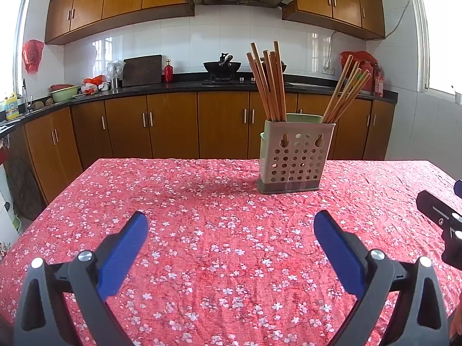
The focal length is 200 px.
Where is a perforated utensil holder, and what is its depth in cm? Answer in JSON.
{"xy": [295, 146], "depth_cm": 34.4}
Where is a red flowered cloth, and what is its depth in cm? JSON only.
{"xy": [231, 275], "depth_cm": 21.3}
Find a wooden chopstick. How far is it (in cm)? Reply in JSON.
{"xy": [333, 100], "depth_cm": 30.7}
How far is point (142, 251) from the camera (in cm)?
23.6
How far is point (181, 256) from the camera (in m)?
0.237
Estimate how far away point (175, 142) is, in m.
1.508
